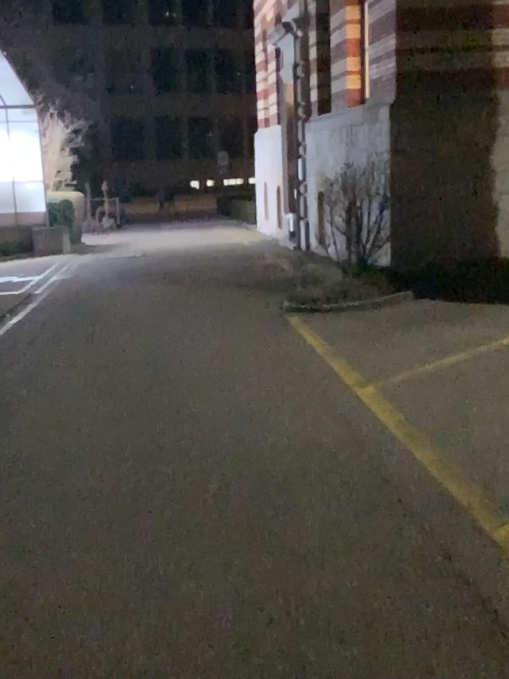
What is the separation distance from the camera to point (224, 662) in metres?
3.35

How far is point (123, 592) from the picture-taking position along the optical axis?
13.1 ft

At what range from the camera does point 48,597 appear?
3966 mm

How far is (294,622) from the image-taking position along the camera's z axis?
143 inches

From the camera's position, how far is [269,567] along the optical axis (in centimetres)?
415

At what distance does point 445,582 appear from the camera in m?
3.88

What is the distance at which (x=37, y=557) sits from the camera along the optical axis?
4.40 metres
